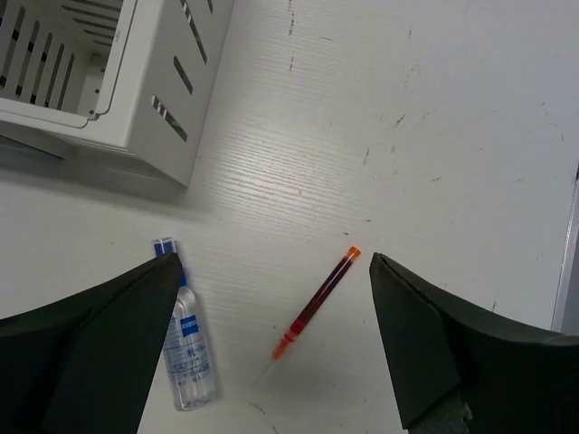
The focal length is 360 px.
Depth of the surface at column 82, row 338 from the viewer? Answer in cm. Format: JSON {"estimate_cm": 8.0}
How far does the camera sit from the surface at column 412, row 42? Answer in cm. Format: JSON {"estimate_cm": 31.2}
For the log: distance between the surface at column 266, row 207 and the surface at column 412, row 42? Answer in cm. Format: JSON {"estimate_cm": 19.6}
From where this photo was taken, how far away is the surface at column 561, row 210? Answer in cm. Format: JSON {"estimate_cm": 30.6}
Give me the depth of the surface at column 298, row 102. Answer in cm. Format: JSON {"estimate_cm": 30.5}
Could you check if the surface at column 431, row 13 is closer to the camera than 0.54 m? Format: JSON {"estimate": true}
